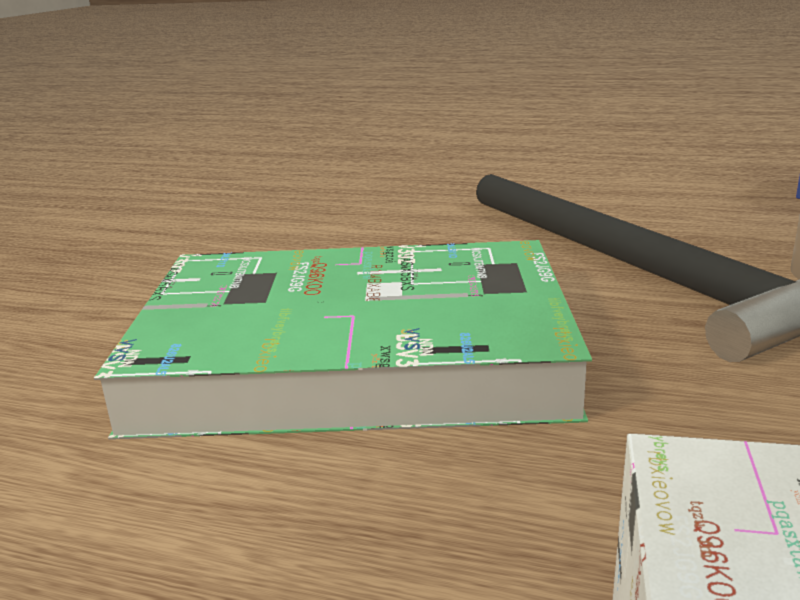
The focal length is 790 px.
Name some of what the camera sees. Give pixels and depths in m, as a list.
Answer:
- book [349, 343]: 0.357 m

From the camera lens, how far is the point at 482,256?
44.6 centimetres

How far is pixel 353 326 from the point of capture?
1.222ft

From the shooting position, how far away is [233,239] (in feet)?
1.916

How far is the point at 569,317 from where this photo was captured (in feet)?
1.216

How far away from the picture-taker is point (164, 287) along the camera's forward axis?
426 millimetres

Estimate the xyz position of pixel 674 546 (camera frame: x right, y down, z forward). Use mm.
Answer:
(59, 53, 171)

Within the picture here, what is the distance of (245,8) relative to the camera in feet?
8.886

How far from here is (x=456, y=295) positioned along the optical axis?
1.310 feet

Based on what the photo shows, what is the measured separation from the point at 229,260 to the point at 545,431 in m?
0.214

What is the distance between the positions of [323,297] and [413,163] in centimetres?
37.9

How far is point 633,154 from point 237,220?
380mm

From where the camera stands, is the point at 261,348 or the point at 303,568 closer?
the point at 303,568

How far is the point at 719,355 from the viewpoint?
393 mm

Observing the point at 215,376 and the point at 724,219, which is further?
the point at 724,219

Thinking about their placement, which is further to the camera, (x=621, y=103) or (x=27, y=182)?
(x=621, y=103)

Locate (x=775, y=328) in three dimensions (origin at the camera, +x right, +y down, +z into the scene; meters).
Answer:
(0.181, 0.014, 0.382)

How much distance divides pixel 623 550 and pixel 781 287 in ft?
0.822
